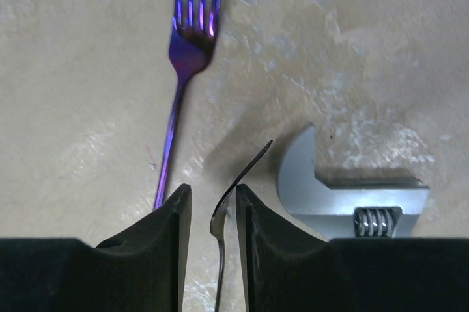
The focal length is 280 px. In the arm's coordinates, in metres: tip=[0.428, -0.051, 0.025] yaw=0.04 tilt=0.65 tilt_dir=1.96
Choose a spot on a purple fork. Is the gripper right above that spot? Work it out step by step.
Purple fork: pixel (194, 14)
Spot straight below the gripper: (220, 179)
Offset right in the picture ≈ -0.011 m
Offset up in the picture ≈ 0.086 m
Picture right, in the arm's axes = (cos(yaw), sin(yaw)) = (cos(0.04), sin(0.04)) = (0.999, 0.040)
Picture up, in the arm's axes = (-sin(yaw), cos(yaw)) = (-0.040, 0.999)
Move = offset right × picture right + offset up × picture up = -0.011 × (0.999, 0.040) + 0.086 × (-0.040, 0.999) = (-0.014, 0.085) m
Goal = tip + move = (0.428, -0.051) + (-0.014, 0.085) = (0.414, 0.034) m
Length of the move = √((-0.014)² + 0.085²) = 0.086 m
Lined up (within 0.02 m)? 0.086 ≥ 0.02, so no
